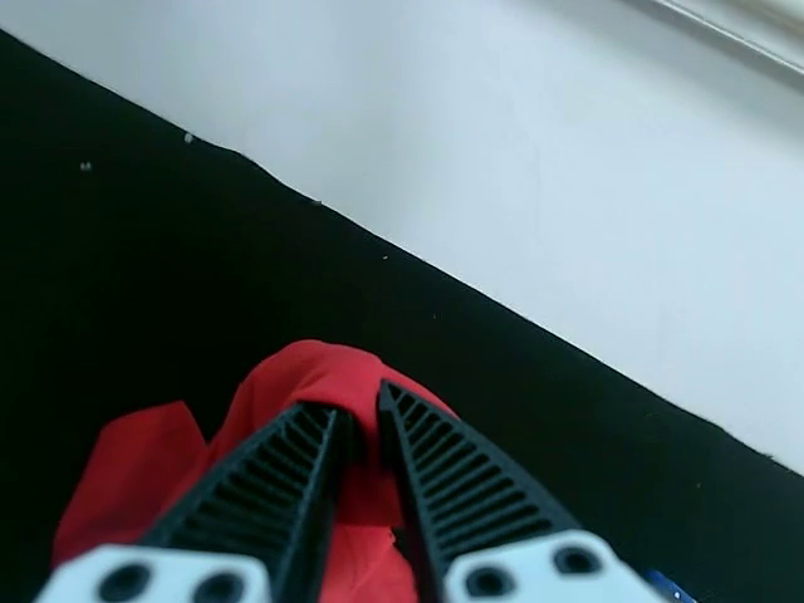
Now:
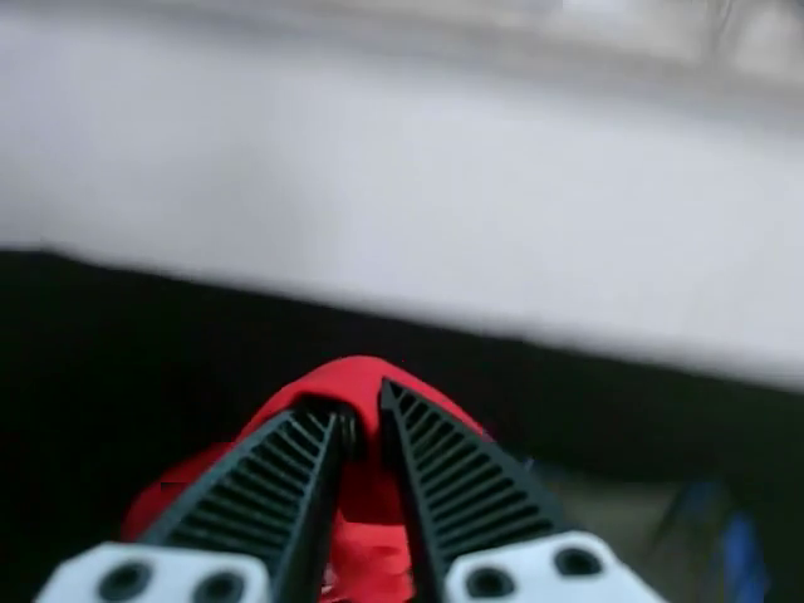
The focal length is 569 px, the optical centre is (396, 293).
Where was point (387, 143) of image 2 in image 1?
[660, 161]
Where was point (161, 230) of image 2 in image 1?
[363, 173]
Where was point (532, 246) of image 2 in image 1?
[777, 338]
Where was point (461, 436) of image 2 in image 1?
on the gripper
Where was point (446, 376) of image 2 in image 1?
[618, 448]
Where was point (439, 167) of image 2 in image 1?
[709, 209]
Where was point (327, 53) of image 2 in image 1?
[638, 33]
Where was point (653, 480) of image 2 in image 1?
out of view
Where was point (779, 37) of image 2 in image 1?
out of view
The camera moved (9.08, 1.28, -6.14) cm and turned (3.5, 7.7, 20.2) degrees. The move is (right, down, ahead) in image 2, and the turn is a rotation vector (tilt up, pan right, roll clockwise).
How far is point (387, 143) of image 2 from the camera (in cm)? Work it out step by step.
Match in image 1: (660, 161)
Lens distortion: small
Corrected for the turn = (660, 161) rotated by (-3.5, -7.7, -20.2) degrees = (519, 137)
Shift in x = 519 - 387 = 132 px
Pixels from centre = 519 - 396 = 123 px
Depth = (focal length × move right - pixels from centre × move ahead) / shift = (569 × 9.08 - 123 × (-6.14)) / 132 = (5166.52 - (-755.22)) / 132 = 5921.74 / 132 = 44.9 cm
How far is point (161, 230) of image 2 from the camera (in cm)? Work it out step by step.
Match in image 1: (363, 173)
Lens distortion: small
Corrected for the turn = (363, 173) rotated by (-3.5, -7.7, -20.2) degrees = (253, 238)
Shift in x = 253 - 161 = 92 px
Pixels from centre = 253 - 396 = -143 px
Depth = (focal length × move right - pixels from centre × move ahead) / shift = (569 × 9.08 - (-143) × (-6.14)) / 92 = (5166.52 - 878.02) / 92 = 4288.5 / 92 = 46.6 cm
